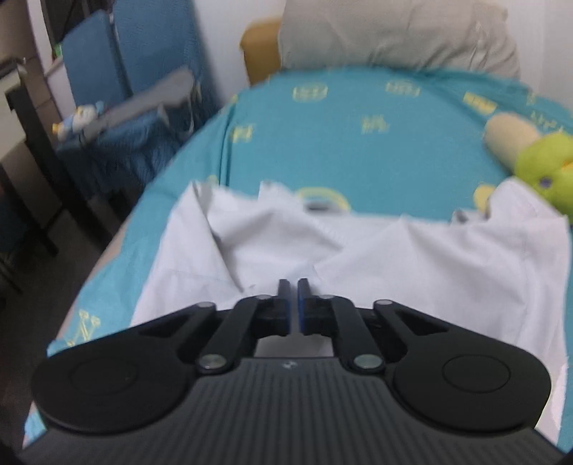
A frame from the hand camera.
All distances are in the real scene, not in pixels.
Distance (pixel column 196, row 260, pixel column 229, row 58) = 98.3 centimeters.
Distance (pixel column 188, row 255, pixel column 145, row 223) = 17.1 centimeters.
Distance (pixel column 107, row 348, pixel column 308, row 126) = 40.6 centimeters.
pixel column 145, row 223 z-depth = 29.1 centimeters.
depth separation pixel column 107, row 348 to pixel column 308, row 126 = 35.0 centimeters.
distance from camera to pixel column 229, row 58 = 86.6 centimeters.
